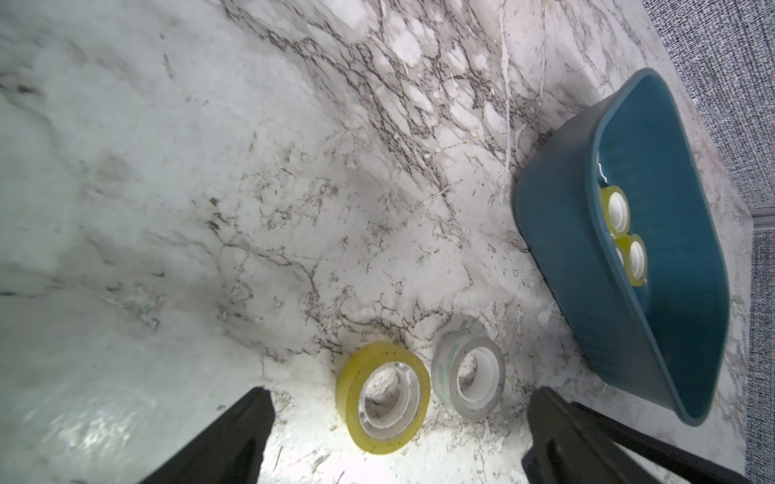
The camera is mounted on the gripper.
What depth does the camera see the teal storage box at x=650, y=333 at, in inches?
6.7 in.
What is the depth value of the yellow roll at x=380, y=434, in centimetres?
13.5 cm.
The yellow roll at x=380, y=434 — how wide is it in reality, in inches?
1.9 in.
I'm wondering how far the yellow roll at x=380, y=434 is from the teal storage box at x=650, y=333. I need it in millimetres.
176 mm.
